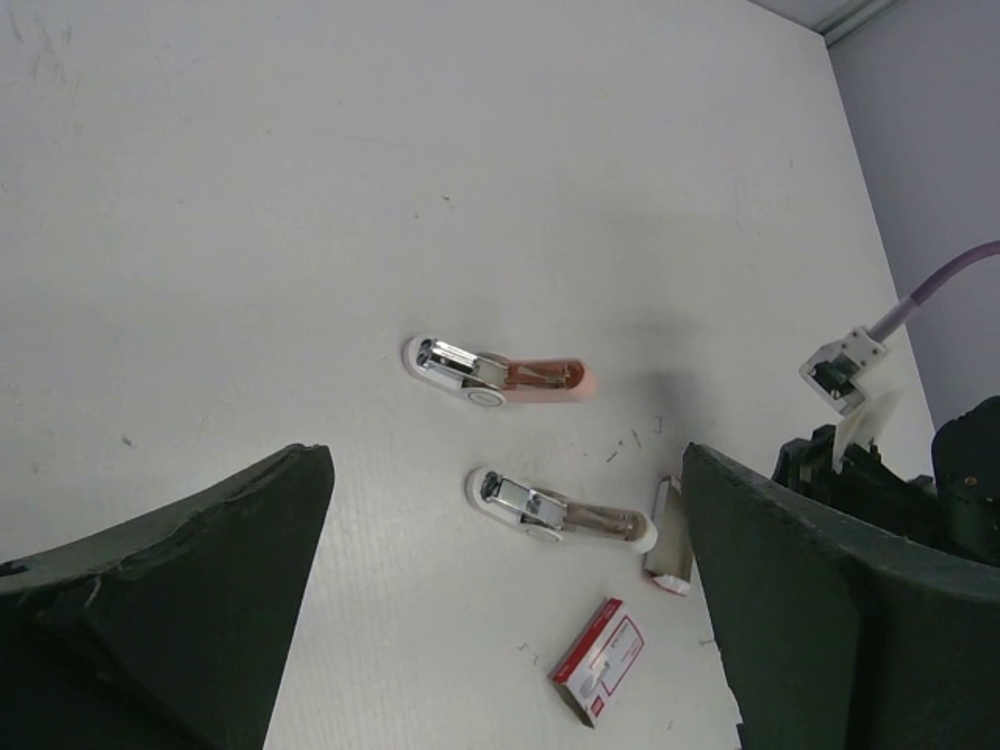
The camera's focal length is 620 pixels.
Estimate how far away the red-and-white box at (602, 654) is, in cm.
37.7
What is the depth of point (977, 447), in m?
0.28
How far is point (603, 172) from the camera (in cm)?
49.3
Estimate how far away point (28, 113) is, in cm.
28.5
